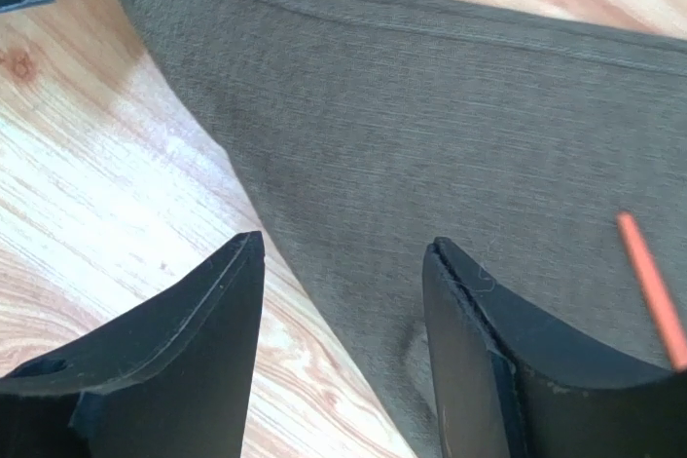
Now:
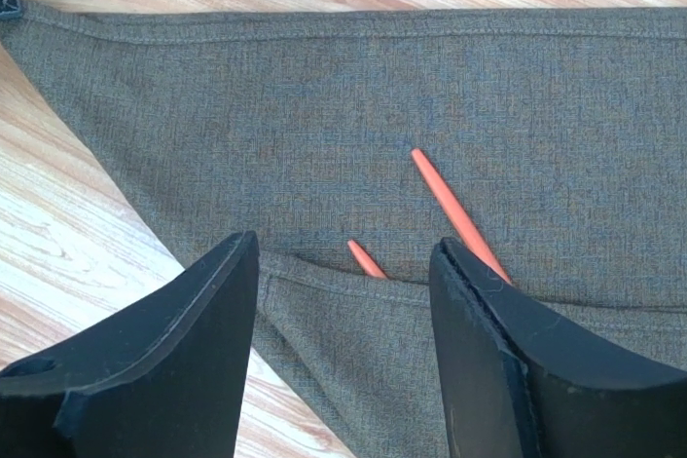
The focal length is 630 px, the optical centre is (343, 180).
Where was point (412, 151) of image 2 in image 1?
[618, 213]
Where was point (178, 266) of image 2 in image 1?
[307, 305]
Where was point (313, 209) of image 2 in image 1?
[485, 264]
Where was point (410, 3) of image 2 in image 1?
[646, 24]
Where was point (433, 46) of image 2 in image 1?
[667, 85]
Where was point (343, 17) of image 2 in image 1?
[564, 28]
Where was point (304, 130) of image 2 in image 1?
[489, 163]
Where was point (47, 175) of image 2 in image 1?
[152, 164]
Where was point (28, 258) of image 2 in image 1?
[118, 265]
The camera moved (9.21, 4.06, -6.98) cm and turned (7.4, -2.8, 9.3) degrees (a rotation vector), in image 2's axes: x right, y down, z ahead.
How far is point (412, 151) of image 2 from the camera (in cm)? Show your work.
In image 1: (618, 213)
Lens distortion: small
With the camera's turn undone = (618, 213) rotated by (-7.4, 2.8, -9.3) degrees = (667, 248)
Shift in x = 667 − 412 = 255 px
Pixels from centre = 667 − 343 = 324 px
Depth = (focal length × move right − pixels from centre × move ahead) ÷ shift = (630 × 9.21 − 324 × (-6.98)) ÷ 255 = (5802.3 − (-2261.52)) ÷ 255 = 8063.82 ÷ 255 = 31.6 cm
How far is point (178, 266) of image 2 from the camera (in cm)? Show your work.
In image 1: (307, 305)
Lens distortion: small
With the camera's turn undone = (307, 305) rotated by (-7.4, 2.8, -9.3) degrees = (365, 394)
Shift in x = 365 − 178 = 187 px
Pixels from centre = 365 − 343 = 22 px
Depth = (focal length × move right − pixels from centre × move ahead) ÷ shift = (630 × 9.21 − 22 × (-6.98)) ÷ 187 = (5802.3 − (-153.56)) ÷ 187 = 5955.86 ÷ 187 = 31.8 cm
